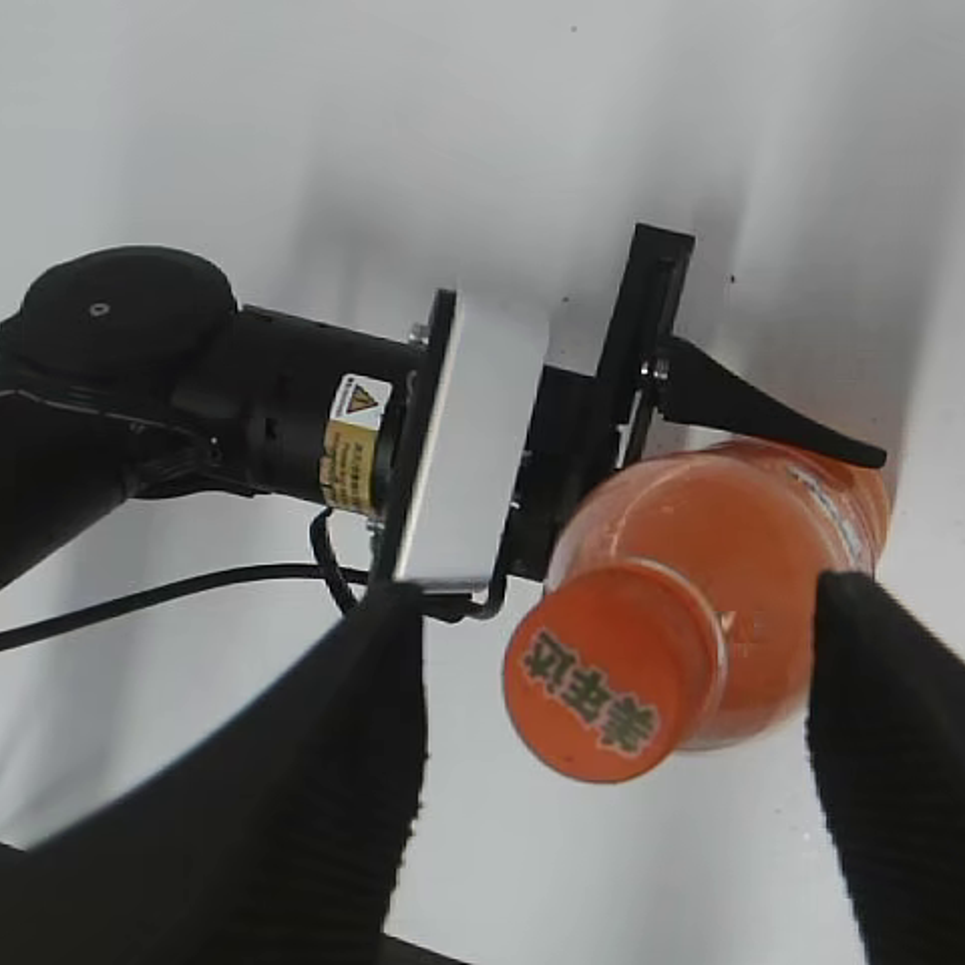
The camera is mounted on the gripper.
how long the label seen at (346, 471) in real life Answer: Somewhere around 5.0 cm.
